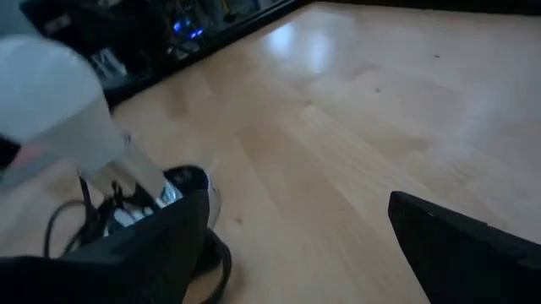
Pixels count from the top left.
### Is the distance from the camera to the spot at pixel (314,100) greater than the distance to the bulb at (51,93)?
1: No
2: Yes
2

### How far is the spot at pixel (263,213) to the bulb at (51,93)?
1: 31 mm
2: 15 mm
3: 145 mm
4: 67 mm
3

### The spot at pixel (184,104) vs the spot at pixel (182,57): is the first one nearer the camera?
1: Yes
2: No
1

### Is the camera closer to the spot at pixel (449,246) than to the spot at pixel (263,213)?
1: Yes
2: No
1

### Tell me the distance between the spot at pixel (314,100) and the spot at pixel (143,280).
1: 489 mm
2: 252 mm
2

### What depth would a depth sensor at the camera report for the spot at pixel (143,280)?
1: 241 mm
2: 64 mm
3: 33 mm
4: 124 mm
2

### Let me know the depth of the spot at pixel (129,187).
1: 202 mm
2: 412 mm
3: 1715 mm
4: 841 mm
1

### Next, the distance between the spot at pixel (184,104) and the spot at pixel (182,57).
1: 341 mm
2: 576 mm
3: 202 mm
3

